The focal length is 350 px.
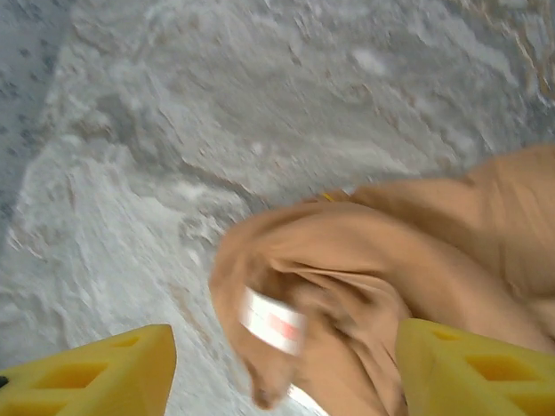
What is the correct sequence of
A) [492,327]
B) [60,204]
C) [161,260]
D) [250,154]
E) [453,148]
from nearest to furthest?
[492,327], [453,148], [250,154], [161,260], [60,204]

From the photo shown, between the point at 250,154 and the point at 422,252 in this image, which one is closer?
the point at 422,252

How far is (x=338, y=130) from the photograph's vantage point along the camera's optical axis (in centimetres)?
27.1

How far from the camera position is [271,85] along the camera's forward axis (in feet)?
1.000

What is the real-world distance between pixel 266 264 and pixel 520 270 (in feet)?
0.502

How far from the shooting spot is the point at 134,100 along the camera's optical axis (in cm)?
38.7

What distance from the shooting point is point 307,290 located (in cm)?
21.2

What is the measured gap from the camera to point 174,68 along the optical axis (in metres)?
0.364

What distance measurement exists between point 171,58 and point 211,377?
12.53 inches

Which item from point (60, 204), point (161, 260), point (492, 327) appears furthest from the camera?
point (60, 204)

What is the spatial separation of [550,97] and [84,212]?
1.456ft

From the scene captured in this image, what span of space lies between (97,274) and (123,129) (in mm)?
163

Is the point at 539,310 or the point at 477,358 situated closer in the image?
the point at 477,358

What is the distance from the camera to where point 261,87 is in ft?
1.014

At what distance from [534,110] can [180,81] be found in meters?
0.305

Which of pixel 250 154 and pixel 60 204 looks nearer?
pixel 250 154

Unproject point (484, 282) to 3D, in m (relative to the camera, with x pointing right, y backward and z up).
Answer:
(0.108, -0.178, -0.039)

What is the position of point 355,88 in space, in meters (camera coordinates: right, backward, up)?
(0.061, -0.269, 0.093)

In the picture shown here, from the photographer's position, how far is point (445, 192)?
0.693 feet

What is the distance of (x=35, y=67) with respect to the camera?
51.0 centimetres

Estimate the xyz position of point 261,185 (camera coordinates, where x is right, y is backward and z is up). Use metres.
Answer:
(-0.013, -0.297, 0.019)

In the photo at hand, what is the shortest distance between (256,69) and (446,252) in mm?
226

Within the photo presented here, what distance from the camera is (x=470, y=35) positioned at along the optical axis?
0.768ft
